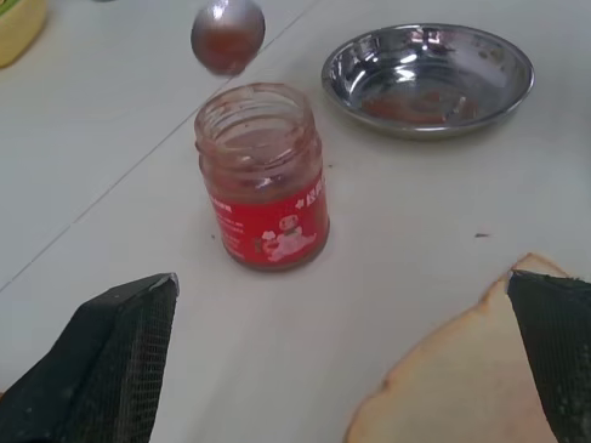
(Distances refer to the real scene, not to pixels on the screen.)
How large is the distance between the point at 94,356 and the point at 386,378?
14.6 cm

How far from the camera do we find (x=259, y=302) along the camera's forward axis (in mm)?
236

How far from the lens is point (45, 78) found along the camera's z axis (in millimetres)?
438

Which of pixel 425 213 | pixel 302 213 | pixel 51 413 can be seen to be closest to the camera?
pixel 51 413

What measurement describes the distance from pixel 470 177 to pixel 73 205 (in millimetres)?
247

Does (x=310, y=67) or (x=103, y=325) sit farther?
(x=310, y=67)

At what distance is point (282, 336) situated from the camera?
0.221 meters

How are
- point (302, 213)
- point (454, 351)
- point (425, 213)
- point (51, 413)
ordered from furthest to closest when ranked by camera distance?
point (425, 213), point (302, 213), point (454, 351), point (51, 413)

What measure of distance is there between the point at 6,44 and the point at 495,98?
43.4 centimetres

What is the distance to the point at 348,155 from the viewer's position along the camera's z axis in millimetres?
311

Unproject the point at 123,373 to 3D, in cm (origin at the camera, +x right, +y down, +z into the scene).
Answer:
(-2.6, 2.3, 7.1)

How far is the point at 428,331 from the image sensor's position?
213 mm

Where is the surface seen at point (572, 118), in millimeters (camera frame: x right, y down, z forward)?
(183, -68, 314)

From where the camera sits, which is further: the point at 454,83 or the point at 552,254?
the point at 454,83

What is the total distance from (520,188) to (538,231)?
0.113 feet

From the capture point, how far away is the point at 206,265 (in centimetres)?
25.8

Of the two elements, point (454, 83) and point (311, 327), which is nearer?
point (311, 327)

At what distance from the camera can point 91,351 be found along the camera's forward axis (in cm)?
6.6

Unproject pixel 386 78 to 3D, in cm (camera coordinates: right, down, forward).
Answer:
(6.9, -10.8, 36.5)

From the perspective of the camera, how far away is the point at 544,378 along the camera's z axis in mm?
82

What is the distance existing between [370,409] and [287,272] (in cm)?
8.9

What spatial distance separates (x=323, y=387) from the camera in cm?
20.0

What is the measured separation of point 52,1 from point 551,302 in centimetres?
65.8
